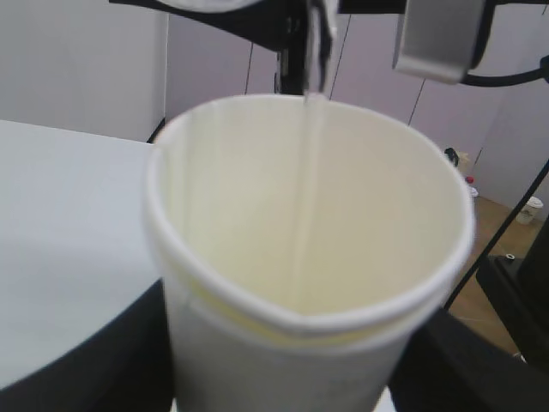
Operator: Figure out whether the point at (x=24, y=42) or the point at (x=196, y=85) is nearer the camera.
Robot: point at (x=24, y=42)
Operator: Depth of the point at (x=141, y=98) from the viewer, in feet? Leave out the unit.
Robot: 5.3
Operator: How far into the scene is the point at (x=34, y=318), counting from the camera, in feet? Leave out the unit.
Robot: 0.8
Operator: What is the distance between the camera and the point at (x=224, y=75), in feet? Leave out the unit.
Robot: 6.5
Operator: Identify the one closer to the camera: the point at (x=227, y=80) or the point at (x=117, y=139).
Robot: point at (x=117, y=139)
